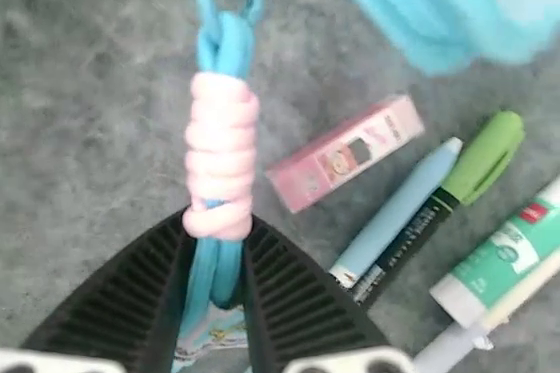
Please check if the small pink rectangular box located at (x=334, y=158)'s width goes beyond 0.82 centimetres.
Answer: yep
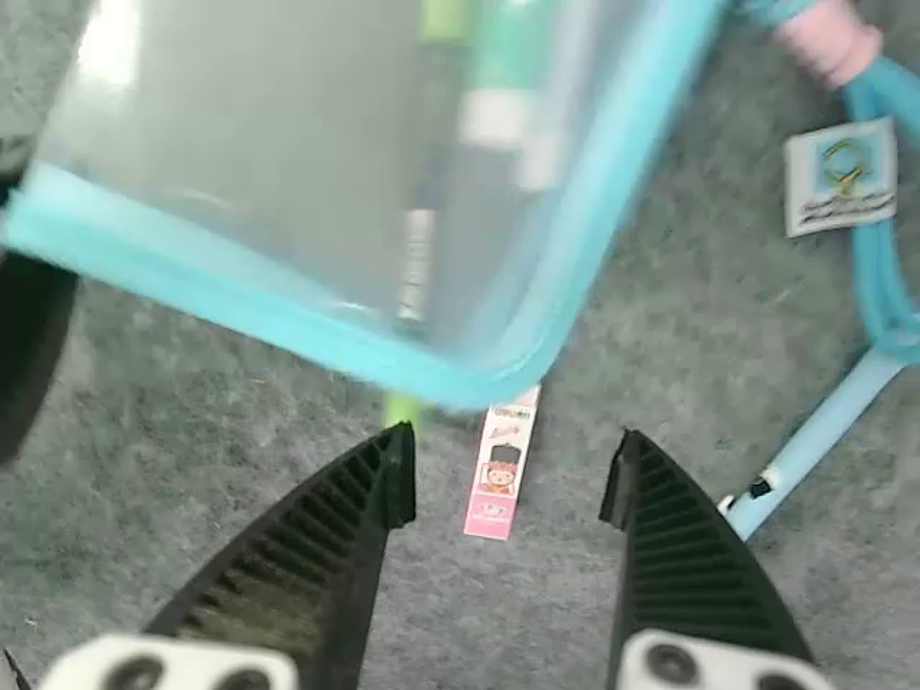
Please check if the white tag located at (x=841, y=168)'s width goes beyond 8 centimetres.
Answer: nope
